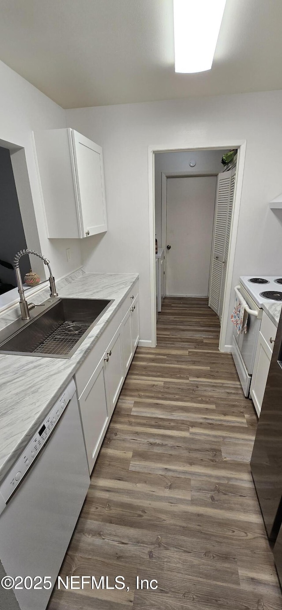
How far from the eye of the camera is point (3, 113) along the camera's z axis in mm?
1596

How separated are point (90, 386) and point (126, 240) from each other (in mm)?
1673

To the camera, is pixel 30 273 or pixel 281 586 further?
pixel 30 273

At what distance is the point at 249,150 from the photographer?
226 centimetres

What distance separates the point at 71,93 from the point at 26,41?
2.30 feet

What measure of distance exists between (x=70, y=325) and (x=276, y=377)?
4.49 ft

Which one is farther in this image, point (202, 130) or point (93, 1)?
point (202, 130)

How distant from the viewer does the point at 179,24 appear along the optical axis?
1.22m

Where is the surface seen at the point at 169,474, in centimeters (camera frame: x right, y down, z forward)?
(18, 105, 165)

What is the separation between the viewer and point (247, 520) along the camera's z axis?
1408 millimetres

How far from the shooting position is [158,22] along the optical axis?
129 cm

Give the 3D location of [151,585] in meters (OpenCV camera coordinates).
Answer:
(0.05, 1.25, 1.19)

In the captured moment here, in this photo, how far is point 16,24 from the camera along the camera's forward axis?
1.27 m

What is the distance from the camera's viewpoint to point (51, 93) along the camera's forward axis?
2.02 m

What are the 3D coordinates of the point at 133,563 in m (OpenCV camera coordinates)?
(-0.03, 1.22, 1.25)

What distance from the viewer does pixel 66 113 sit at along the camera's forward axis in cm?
240

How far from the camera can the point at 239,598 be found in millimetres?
1139

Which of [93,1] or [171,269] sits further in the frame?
[171,269]

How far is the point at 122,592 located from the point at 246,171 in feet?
9.38

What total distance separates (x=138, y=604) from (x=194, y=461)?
0.74m

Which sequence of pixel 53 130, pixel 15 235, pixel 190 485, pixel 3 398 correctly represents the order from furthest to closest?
pixel 15 235 > pixel 53 130 > pixel 190 485 > pixel 3 398

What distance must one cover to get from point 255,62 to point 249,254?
4.58 ft

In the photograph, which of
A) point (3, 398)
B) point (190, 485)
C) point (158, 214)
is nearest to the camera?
point (3, 398)
